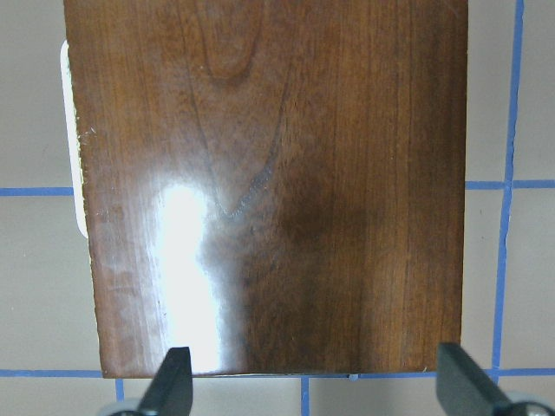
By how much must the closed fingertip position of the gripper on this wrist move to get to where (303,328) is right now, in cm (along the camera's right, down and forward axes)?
(0.5, 2.7, 12.4)

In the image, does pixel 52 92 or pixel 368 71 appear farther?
pixel 52 92

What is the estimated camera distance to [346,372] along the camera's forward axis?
28.8 centimetres

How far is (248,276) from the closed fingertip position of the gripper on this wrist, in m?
0.125

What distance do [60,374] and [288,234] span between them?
1.428 feet

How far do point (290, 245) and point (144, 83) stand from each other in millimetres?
144

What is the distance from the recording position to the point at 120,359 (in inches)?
11.38

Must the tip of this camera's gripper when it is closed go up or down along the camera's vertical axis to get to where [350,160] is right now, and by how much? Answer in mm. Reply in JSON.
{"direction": "up", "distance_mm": 90}

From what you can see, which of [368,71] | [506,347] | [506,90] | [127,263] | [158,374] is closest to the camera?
[158,374]

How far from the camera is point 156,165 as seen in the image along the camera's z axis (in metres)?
0.270

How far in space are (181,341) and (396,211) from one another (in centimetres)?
17.6

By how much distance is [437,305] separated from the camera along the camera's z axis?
0.279 m

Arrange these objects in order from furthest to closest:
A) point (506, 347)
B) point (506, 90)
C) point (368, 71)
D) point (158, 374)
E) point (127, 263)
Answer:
1. point (506, 347)
2. point (506, 90)
3. point (127, 263)
4. point (368, 71)
5. point (158, 374)

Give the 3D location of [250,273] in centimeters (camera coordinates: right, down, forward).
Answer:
(-2.1, 4.4, 27.9)

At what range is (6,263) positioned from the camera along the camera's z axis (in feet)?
1.660

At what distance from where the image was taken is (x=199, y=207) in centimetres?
27.3

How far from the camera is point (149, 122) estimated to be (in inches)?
10.48

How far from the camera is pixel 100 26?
259mm

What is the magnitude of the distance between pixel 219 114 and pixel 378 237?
135 millimetres

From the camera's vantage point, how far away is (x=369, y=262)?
27.6 centimetres

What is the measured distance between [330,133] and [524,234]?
0.349m

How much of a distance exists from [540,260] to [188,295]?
433mm

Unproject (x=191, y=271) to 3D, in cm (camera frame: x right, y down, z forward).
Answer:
(-6.2, 4.3, 28.0)

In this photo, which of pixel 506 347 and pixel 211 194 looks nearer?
pixel 211 194

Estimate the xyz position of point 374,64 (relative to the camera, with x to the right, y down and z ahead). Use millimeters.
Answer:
(61, -93, 259)

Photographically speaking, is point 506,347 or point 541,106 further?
point 506,347

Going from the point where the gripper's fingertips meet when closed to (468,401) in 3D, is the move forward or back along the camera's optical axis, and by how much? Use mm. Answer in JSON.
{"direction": "back", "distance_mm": 40}
